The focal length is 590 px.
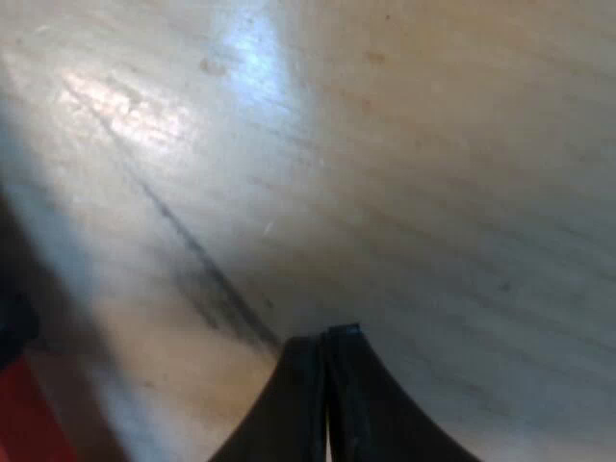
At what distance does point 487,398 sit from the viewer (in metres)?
0.12

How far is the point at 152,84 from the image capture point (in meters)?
0.11

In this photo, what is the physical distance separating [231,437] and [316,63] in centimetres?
6.3

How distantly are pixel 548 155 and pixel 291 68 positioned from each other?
0.157 feet

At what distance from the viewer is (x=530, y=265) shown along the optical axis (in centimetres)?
11.3

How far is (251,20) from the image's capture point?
100 mm

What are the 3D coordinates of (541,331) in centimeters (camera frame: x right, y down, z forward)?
(4.5, 1.8, 11.8)

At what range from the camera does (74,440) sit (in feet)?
0.46

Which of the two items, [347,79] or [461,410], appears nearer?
[347,79]

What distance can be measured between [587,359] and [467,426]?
2.9 cm

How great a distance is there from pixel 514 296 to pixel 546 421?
0.102 feet

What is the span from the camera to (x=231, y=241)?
11.6 cm

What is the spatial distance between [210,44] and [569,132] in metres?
0.06

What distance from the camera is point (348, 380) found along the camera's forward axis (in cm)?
9.1

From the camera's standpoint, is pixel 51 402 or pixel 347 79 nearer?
pixel 347 79

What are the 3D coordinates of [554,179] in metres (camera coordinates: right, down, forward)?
(0.043, -0.011, 0.106)

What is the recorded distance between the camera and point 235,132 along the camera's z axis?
0.11 meters

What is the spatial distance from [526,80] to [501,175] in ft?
0.06

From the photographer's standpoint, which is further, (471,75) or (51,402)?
(51,402)

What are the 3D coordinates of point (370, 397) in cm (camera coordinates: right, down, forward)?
(0.8, 2.3, 8.6)

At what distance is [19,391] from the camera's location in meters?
0.12
